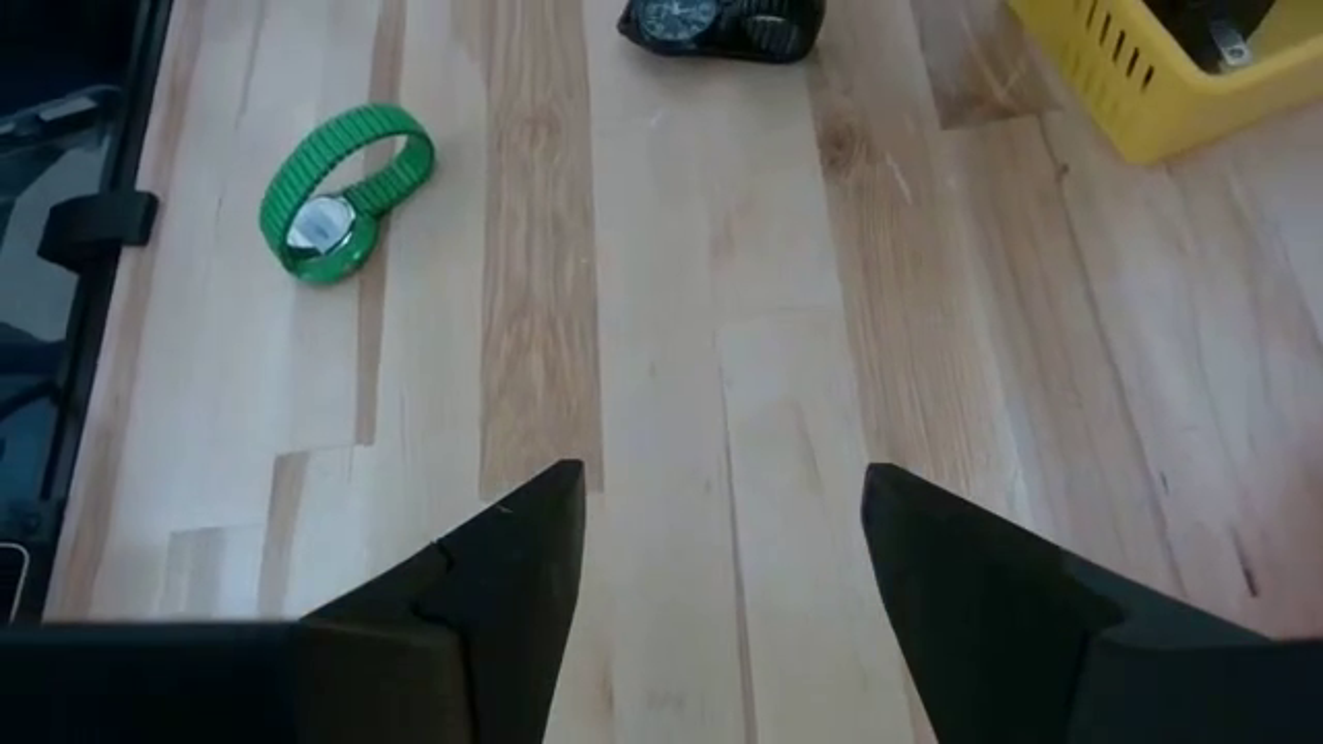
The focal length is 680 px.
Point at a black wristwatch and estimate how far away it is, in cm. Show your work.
Location: (747, 29)
Opposite edges: (621, 32), (817, 32)
Span in the image = 817 - 621 = 196 px
True span ~ 7.8 cm
Depth = focal length * true span / span in the image = 680 * 7.8 / 196 = 27.1 cm
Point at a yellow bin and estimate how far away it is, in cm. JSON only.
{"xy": [1164, 106], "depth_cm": 18.3}
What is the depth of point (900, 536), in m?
0.093
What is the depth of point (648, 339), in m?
0.242
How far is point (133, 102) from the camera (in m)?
0.343
